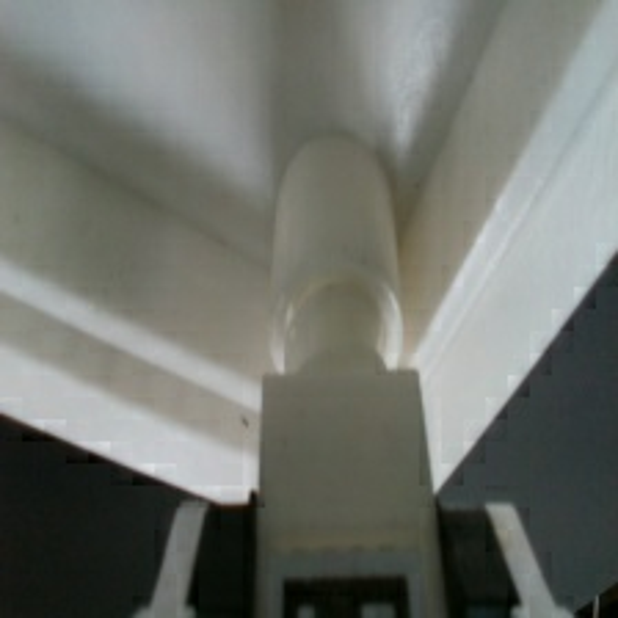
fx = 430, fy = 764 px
The spot at pixel (x=600, y=528) is at a depth of 7.8 inches.
The spot at pixel (x=194, y=456) is at a depth of 4.9 inches.
The spot at pixel (x=172, y=282) is at a depth of 4.7 inches.
The spot at pixel (x=423, y=263) is at a depth of 4.4 inches.
The spot at pixel (x=255, y=213) is at a depth of 5.0 inches.
